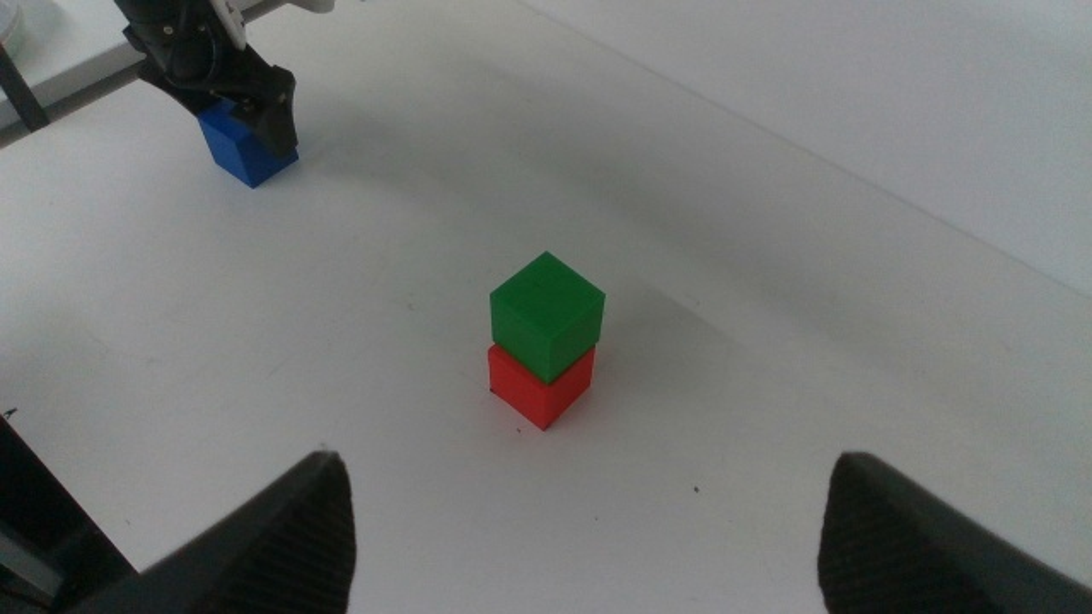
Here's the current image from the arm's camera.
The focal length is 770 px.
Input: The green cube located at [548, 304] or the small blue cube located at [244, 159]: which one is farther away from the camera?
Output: small blue cube
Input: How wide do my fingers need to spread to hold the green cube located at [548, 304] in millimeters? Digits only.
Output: 67
